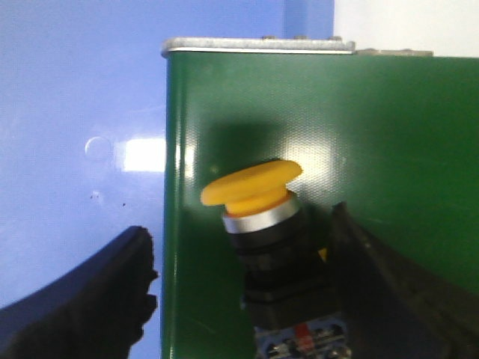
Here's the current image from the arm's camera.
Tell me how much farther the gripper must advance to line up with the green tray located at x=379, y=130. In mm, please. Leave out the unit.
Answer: 43
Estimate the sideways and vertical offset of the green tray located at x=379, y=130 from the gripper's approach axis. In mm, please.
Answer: right: 56 / up: 33
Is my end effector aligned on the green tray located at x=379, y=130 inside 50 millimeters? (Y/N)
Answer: N
